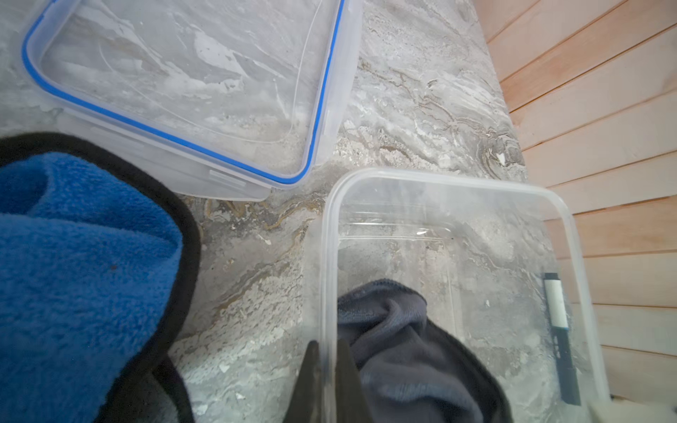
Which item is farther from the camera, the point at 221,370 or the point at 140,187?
the point at 221,370

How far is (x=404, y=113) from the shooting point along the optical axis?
0.244m

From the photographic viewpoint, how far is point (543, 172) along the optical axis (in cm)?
40.1

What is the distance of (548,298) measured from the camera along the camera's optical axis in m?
0.296

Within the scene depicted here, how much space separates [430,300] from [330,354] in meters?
0.154

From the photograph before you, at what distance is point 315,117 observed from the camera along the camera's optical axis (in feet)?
0.617

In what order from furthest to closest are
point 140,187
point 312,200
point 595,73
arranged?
point 595,73 → point 312,200 → point 140,187

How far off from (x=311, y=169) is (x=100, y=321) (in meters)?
0.135

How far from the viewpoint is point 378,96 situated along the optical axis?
22.9 cm

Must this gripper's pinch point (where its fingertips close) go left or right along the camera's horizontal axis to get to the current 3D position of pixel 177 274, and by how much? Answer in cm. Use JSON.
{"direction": "left", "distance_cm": 6.1}

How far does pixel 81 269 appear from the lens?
0.077 metres

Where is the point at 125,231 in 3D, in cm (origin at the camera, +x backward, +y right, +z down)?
(-9.3, -8.1, 0.6)

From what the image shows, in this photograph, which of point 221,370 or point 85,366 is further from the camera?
point 221,370

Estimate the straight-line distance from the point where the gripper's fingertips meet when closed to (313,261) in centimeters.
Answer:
7.5

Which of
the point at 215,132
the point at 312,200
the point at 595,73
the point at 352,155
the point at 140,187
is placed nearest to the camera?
the point at 140,187

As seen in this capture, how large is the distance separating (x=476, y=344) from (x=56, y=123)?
33.5 centimetres

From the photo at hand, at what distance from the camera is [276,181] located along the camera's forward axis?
0.155 m

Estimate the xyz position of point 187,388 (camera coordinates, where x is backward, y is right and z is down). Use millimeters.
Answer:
(-121, -74, 82)

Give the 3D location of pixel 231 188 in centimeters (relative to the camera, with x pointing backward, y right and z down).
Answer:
(-14.8, -6.3, -1.6)

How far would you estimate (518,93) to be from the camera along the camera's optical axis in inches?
15.88

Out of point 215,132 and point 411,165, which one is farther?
point 411,165

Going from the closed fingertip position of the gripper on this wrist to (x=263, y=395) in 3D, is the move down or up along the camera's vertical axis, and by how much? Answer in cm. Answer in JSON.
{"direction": "down", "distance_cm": 4.6}

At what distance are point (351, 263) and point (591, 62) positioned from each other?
0.449 meters

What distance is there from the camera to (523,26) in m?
0.379

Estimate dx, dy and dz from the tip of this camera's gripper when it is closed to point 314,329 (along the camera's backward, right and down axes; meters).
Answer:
(-0.062, -0.012, 0.019)

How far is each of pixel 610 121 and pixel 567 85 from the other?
2.90 inches

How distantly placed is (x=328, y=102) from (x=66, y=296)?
18.6 cm
